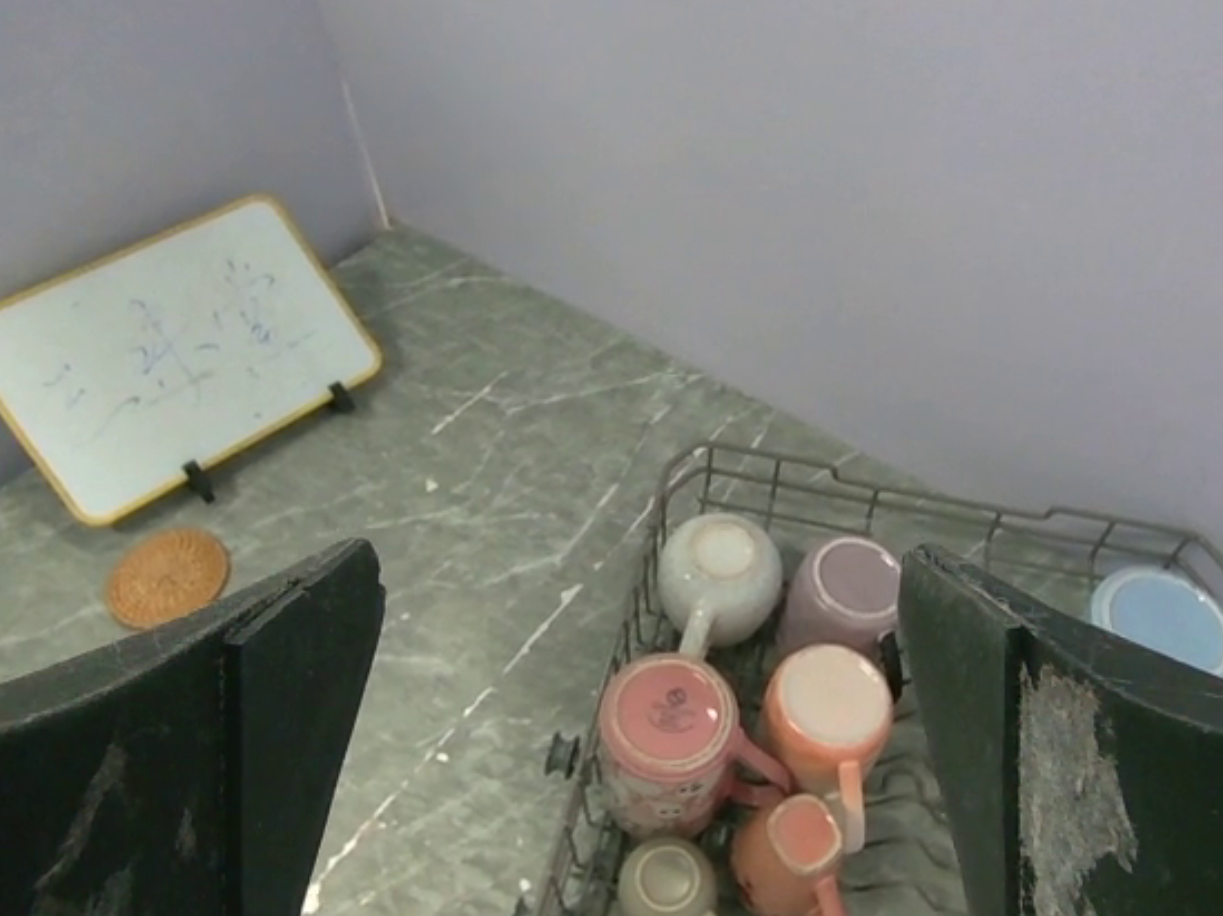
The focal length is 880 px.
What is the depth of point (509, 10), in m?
0.756
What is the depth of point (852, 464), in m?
0.837
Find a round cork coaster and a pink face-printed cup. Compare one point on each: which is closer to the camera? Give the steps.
Round cork coaster: pixel (174, 569), depth ≈ 74.4 cm
Pink face-printed cup: pixel (673, 747), depth ≈ 52.8 cm
Comparison: 52.8 < 74.4
Closer: pink face-printed cup
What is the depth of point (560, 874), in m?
0.567
